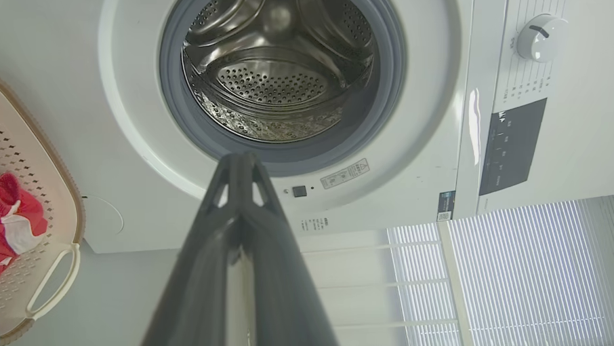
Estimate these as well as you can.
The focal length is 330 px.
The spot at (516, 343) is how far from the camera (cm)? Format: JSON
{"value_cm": 178.5}

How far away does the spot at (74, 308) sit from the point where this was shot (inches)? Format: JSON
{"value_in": 24.9}

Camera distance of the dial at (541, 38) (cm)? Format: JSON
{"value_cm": 43.6}

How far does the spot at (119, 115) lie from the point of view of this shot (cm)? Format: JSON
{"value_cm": 46.5}

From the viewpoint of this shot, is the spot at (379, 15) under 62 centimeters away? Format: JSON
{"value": true}

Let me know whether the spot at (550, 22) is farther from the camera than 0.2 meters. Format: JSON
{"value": true}

